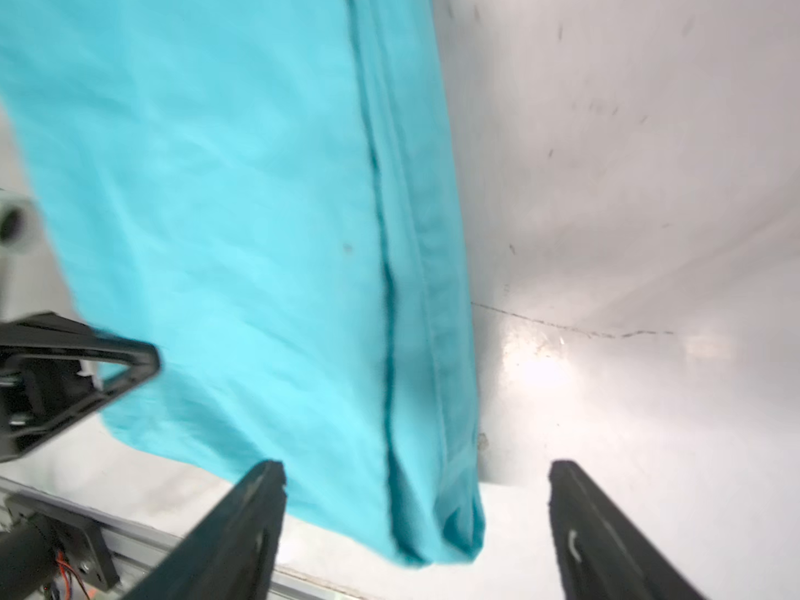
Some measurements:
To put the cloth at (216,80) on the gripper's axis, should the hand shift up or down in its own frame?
up
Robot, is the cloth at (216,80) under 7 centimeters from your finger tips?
no
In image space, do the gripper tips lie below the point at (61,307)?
yes
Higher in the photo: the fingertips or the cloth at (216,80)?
the cloth at (216,80)
